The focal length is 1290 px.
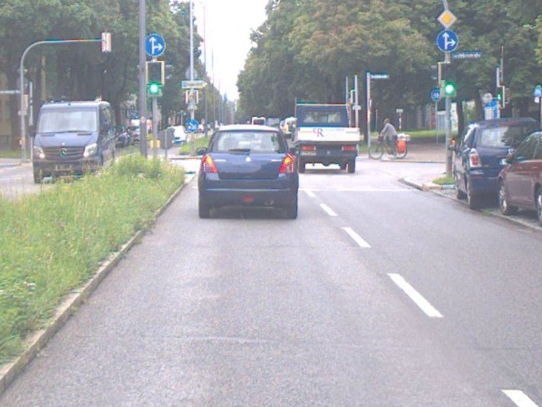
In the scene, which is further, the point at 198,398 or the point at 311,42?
the point at 311,42

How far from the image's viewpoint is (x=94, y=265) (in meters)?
12.2

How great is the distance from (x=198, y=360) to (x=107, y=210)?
731 centimetres

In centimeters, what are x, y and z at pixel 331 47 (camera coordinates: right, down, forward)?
(326, -790, 6849)

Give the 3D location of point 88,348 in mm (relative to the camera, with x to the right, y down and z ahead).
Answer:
(-1244, 943, 8900)

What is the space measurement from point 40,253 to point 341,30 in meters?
59.3

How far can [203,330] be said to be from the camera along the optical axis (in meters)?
9.78

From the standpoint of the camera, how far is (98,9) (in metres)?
71.5

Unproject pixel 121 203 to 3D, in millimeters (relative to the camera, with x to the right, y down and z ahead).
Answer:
(-2109, -10, 18249)

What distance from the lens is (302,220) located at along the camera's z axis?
2078 cm

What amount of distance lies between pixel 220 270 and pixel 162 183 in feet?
37.9

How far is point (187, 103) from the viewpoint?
63929mm

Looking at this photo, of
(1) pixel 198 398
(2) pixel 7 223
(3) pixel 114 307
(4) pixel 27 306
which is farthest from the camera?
(2) pixel 7 223

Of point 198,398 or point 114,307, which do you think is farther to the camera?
point 114,307

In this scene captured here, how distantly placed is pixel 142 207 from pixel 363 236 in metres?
3.21

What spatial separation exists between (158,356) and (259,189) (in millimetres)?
12106

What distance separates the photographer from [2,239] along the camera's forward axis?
36.9ft

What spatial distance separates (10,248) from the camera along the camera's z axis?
35.1 ft

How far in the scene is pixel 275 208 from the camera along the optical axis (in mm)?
21285

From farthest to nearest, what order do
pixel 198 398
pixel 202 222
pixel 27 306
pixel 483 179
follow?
pixel 483 179
pixel 202 222
pixel 27 306
pixel 198 398

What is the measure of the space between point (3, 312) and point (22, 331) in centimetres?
38

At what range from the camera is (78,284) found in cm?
1128
